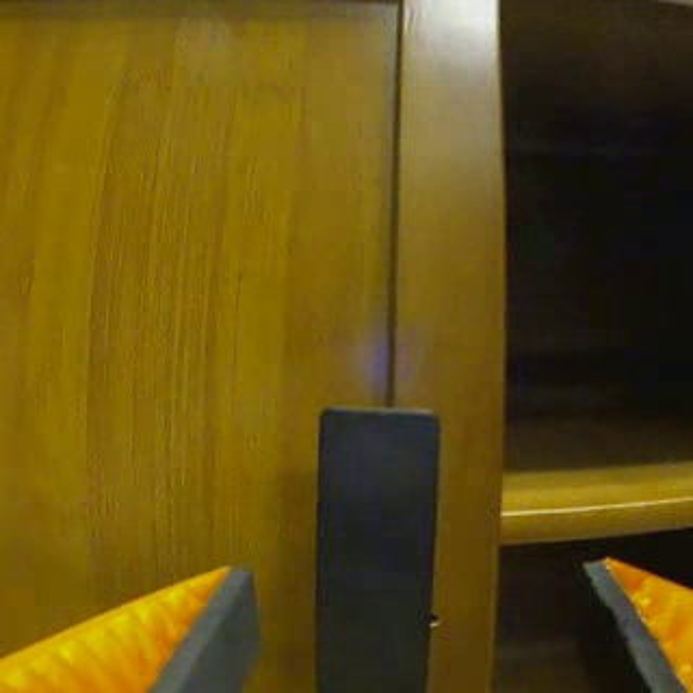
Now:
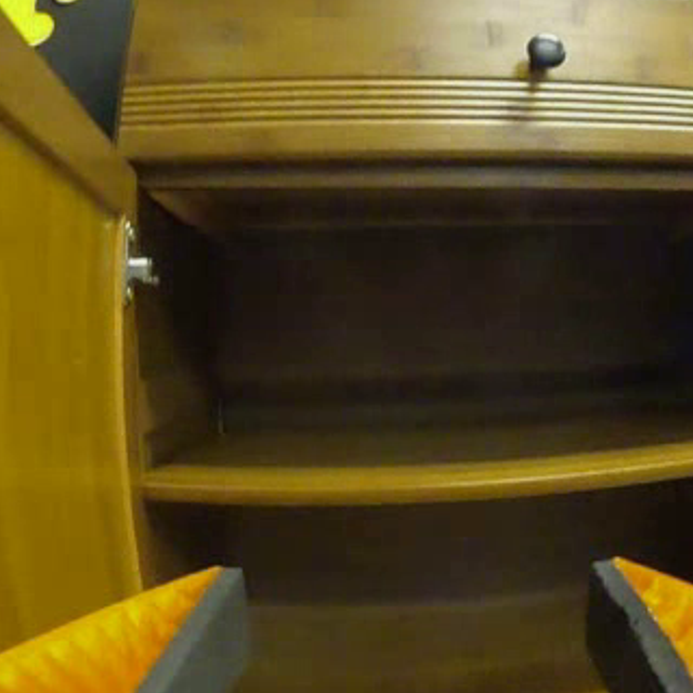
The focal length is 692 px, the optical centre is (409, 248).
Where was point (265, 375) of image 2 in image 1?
hidden
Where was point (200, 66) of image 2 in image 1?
out of view
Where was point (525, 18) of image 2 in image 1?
out of view
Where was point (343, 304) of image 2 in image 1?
hidden
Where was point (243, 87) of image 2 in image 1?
out of view
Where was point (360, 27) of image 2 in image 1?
out of view
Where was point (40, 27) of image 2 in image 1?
out of view
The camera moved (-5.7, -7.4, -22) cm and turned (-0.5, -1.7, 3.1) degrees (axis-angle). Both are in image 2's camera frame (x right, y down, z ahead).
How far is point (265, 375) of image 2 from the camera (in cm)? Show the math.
In image 1: hidden, so can't triangulate
Depth ≈ 75.2 cm
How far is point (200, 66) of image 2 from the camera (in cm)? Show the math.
In image 1: out of view, so can't triangulate
Depth ≈ 44.4 cm
